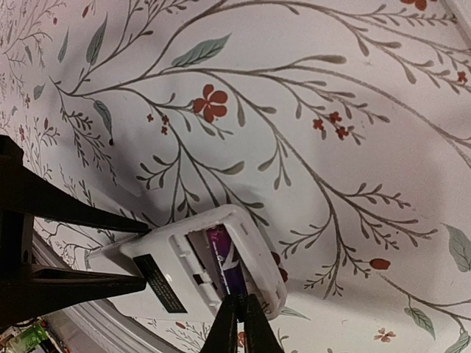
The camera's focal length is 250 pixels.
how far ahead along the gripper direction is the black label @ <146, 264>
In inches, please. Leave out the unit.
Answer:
0.9
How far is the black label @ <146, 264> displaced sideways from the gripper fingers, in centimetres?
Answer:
left 4.6
